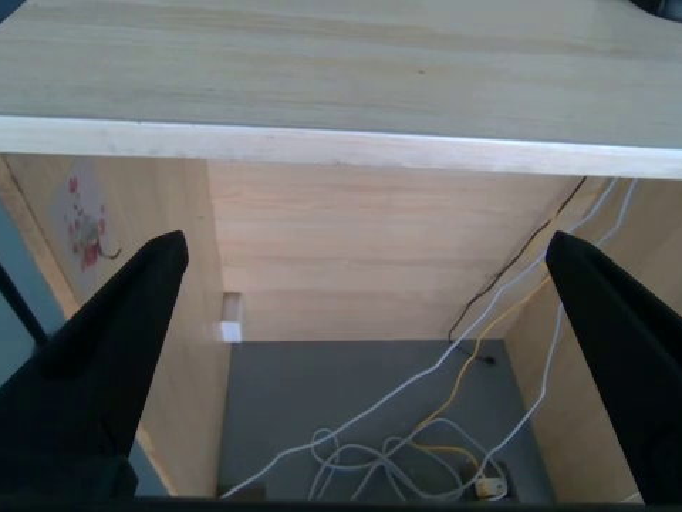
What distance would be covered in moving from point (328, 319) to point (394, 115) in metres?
1.013

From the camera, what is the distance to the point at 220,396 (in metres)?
1.079

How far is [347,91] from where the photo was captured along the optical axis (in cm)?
24.5

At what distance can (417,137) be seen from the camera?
218 mm

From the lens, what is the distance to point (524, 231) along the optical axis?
1030mm

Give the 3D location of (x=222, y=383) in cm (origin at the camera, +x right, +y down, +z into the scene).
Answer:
(-27.4, 30.1, 110.2)

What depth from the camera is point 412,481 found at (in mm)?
1081

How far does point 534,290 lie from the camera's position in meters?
1.183

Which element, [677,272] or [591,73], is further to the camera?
[677,272]

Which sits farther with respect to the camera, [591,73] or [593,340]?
[591,73]

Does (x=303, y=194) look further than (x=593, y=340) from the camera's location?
Yes

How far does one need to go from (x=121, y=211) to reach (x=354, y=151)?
28.6 cm

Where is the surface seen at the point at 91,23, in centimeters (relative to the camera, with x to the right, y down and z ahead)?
(-14.5, -13.5, 27.7)

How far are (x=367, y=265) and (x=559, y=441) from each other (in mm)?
607

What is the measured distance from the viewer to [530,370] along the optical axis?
3.944 ft

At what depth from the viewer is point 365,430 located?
114.5 cm

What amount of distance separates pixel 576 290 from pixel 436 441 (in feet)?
3.715
